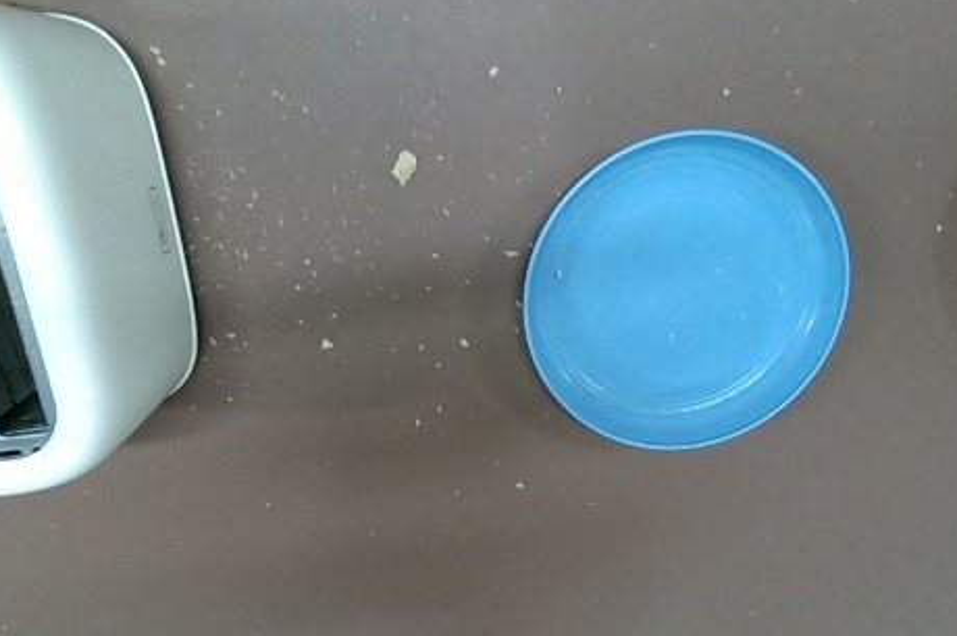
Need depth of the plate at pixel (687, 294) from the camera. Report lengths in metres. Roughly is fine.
0.51 m

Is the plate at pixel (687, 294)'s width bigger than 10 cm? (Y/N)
Y

